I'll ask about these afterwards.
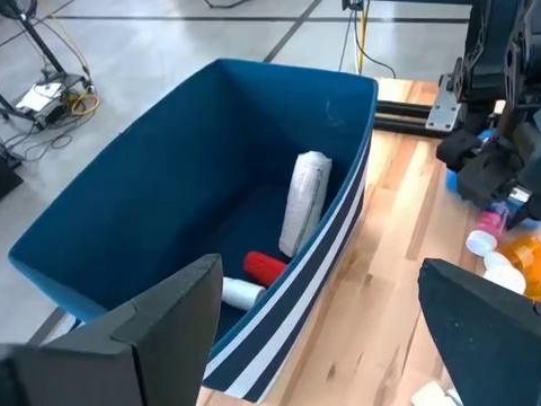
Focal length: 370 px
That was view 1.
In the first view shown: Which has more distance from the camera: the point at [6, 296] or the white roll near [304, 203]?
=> the point at [6, 296]
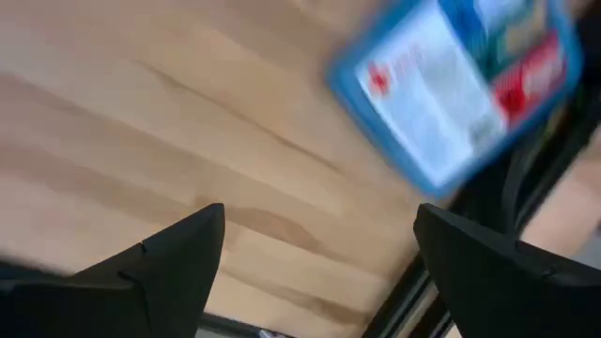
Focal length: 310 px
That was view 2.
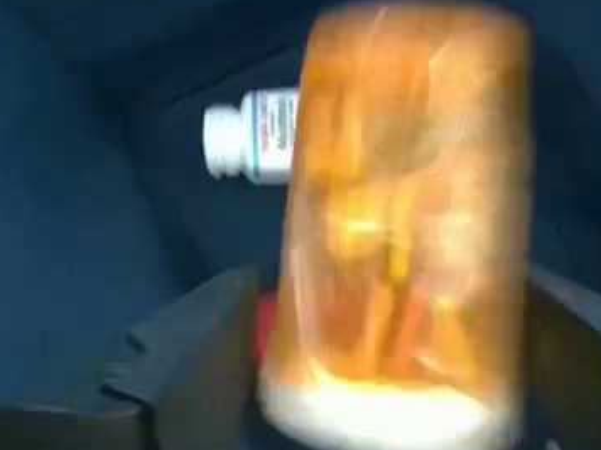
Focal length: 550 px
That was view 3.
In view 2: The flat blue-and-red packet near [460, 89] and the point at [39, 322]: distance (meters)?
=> 0.259 m
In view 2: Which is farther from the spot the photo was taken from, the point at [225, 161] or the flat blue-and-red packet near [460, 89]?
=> the point at [225, 161]
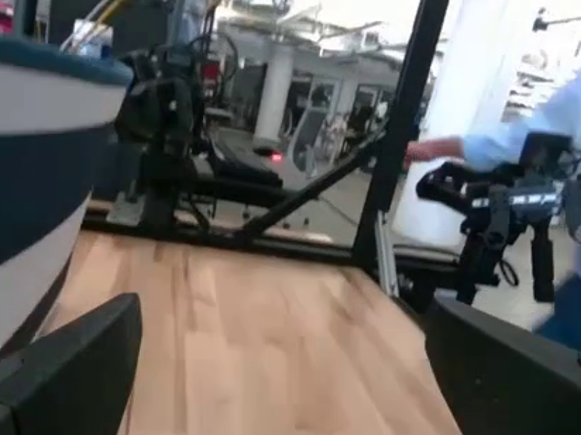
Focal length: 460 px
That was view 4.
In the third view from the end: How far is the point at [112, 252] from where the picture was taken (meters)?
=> 0.287 m
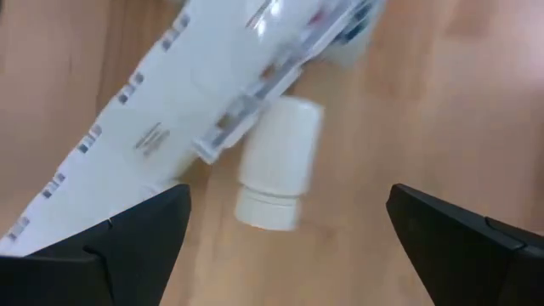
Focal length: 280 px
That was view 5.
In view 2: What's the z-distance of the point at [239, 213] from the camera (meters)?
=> 0.291 m
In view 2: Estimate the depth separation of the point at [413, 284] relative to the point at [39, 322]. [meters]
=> 0.284 m
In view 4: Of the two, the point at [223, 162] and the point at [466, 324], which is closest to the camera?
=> the point at [466, 324]
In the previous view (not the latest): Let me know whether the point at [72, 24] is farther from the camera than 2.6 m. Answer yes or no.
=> no
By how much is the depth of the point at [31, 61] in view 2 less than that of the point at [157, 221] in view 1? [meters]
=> 0.327 m
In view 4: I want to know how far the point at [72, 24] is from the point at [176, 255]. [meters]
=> 0.774 m
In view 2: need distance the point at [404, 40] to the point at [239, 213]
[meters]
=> 0.201 m
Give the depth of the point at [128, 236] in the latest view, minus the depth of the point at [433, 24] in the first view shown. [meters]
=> -2.491 m
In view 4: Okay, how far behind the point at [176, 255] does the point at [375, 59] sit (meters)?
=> 3.486 m
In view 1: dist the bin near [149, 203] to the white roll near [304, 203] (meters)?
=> 0.229 m
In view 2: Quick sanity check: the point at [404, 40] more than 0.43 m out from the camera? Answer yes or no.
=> no
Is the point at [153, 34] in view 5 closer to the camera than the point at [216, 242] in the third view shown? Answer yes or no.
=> yes
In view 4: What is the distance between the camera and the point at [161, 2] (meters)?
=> 1.052 m
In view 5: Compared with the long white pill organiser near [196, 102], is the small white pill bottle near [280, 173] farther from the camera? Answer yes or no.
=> yes
